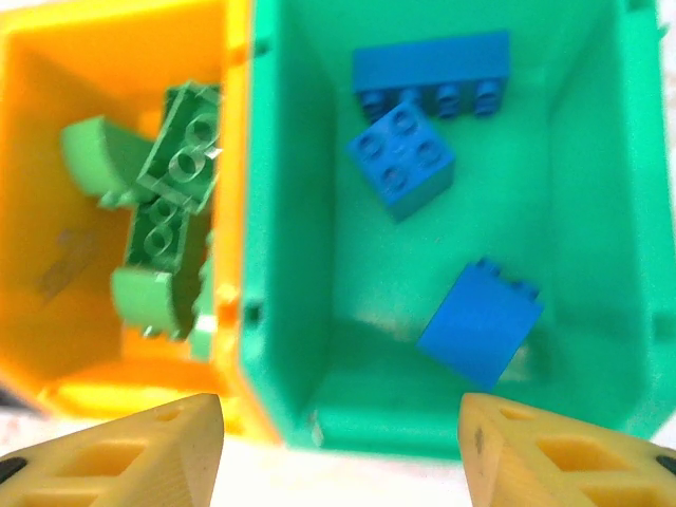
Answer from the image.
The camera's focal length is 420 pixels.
Find the true width of the blue brick at pixel (x=487, y=316). Spell it out.
three centimetres
Of the two, the orange bin at pixel (x=82, y=58) and the blue brick at pixel (x=487, y=316), which is closest to the camera?
the blue brick
What's the distance from my viewpoint to the green bin at pixel (x=557, y=195)? Spell it out.
seventeen centimetres
